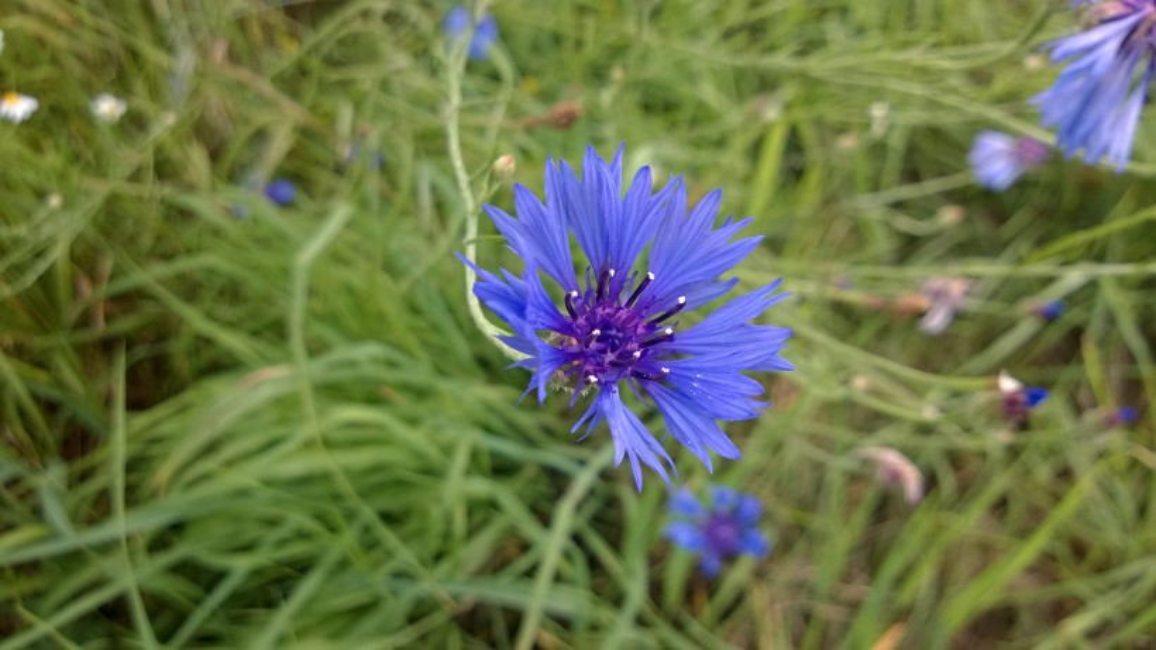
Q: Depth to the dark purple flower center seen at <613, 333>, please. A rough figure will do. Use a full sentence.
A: The range from the camera to the dark purple flower center seen at <613, 333> is 16 centimetres.
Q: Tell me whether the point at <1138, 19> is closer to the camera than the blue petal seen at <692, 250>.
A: no
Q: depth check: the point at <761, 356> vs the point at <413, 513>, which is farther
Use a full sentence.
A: Checking the point at <761, 356> against the point at <413, 513>, the farther from the camera turns out to be the point at <413, 513>.
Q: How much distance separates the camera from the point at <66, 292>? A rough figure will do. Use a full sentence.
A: The z-distance from the camera to the point at <66, 292> is 23 centimetres.
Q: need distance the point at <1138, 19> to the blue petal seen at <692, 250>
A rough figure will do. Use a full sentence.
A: The blue petal seen at <692, 250> lies at a distance from the point at <1138, 19> of about 9 centimetres.
